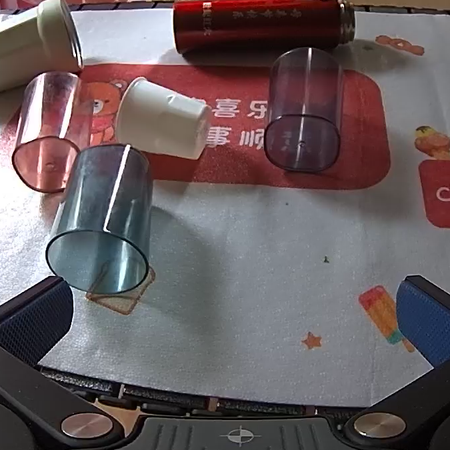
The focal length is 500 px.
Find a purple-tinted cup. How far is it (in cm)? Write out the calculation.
Pixel: (304, 77)
Edge pixels: (269, 107), (340, 112)
Apparent span = √((340 - 269)² + (112 - 107)²) = 71 px
Real span ≈ 5.7 cm
Distance = focal length × real span / apparent span = 500 × 5.7 / 71 = 40.1 cm
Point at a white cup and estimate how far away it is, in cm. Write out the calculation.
Pixel: (159, 119)
Edge pixels: (119, 105), (206, 137)
Apparent span = √((206 - 119)² + (137 - 105)²) = 93 px
Real span ≈ 7.6 cm
Distance = focal length × real span / apparent span = 500 × 7.6 / 93 = 40.9 cm
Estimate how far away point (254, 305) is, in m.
0.326
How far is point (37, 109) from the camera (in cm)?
39.8
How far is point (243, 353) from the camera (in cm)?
30.1
